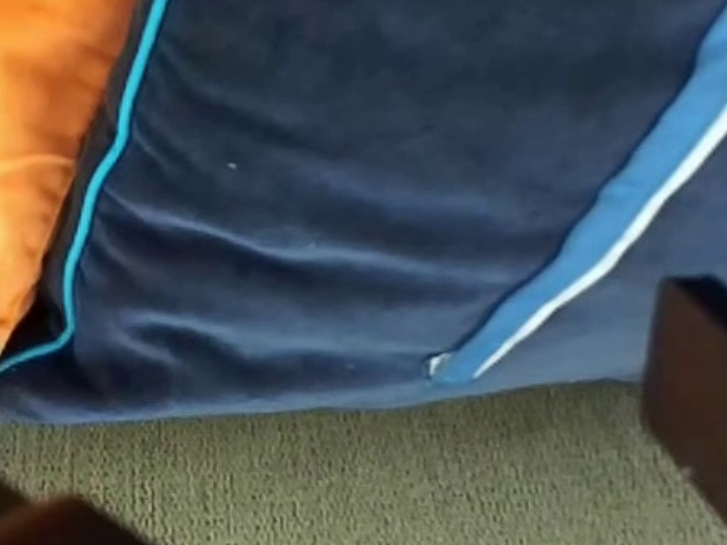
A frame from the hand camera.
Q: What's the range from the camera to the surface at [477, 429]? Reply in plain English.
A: Somewhere near 552 mm.
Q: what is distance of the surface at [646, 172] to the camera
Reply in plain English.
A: Roughly 326 mm.
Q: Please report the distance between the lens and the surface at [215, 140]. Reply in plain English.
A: The surface at [215, 140] sits about 317 mm away.
